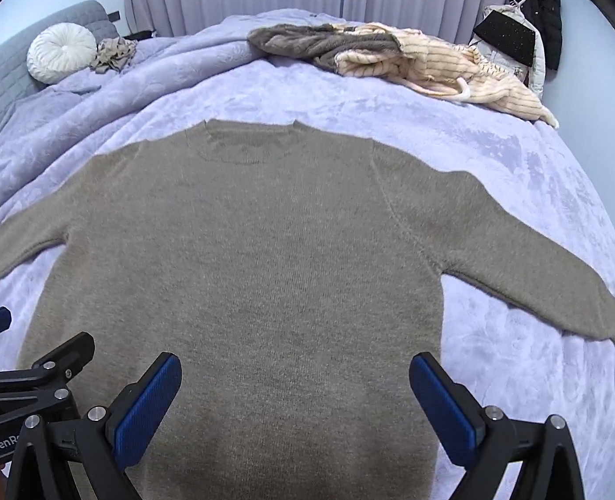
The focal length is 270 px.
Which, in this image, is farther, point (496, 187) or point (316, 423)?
point (496, 187)

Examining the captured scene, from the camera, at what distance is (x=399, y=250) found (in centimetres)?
23.9

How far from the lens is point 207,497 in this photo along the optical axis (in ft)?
0.39

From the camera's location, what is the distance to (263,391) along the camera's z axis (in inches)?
6.65

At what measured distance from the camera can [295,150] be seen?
32.4 centimetres

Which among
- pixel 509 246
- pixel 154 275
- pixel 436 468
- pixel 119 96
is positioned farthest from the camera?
pixel 119 96

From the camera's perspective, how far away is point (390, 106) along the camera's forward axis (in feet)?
1.25

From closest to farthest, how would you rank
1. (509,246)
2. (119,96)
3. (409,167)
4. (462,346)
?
1. (462,346)
2. (509,246)
3. (409,167)
4. (119,96)

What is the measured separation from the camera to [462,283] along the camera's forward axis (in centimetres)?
22.4

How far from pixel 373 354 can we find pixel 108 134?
1.842 ft

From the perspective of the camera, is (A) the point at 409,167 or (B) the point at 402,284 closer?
(B) the point at 402,284

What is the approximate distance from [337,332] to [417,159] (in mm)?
247

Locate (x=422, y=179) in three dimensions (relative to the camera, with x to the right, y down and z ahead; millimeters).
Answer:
(136, -86, 294)

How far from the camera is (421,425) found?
152 millimetres

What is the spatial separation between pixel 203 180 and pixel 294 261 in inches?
6.13

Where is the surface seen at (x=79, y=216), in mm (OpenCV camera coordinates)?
(-287, -52, 251)

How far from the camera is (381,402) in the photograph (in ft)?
0.54

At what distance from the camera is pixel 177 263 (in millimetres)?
231

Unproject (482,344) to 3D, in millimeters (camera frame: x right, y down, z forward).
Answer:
(153, 76, 189)

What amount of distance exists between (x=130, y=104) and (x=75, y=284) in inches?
15.83

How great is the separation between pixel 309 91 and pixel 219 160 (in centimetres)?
23.2

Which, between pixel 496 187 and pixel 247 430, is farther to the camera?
pixel 496 187

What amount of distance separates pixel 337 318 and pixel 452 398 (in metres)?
0.14
